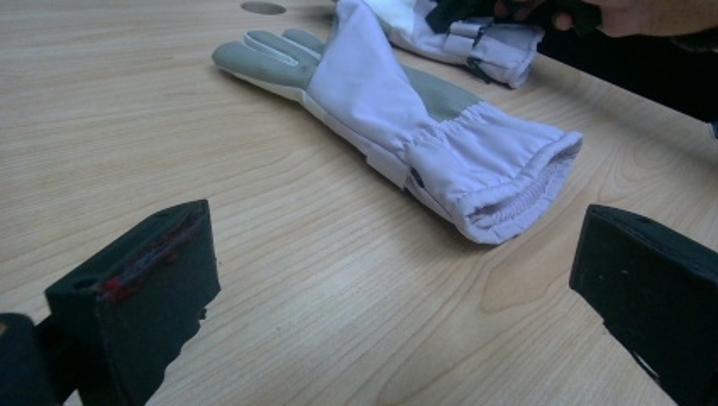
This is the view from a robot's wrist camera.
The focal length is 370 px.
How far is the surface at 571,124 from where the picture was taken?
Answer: 30.3 centimetres.
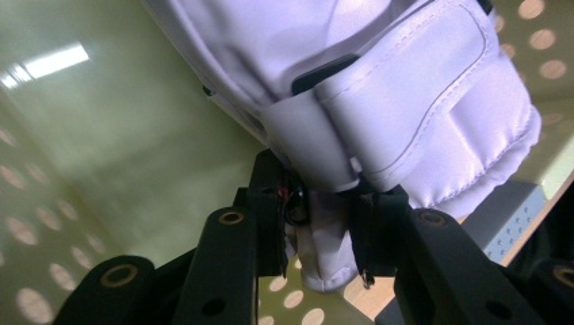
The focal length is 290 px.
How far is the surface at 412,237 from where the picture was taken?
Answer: 6.8 centimetres.
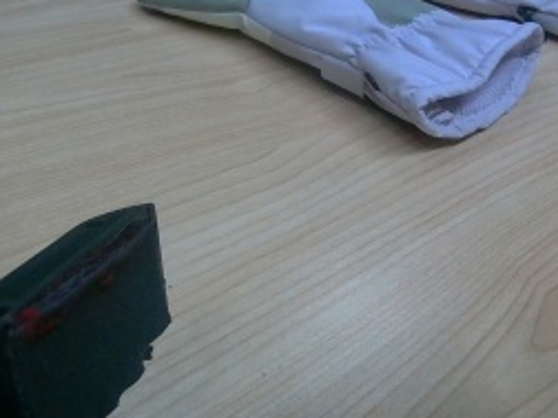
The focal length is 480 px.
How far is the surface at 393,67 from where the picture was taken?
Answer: 21.0 centimetres.
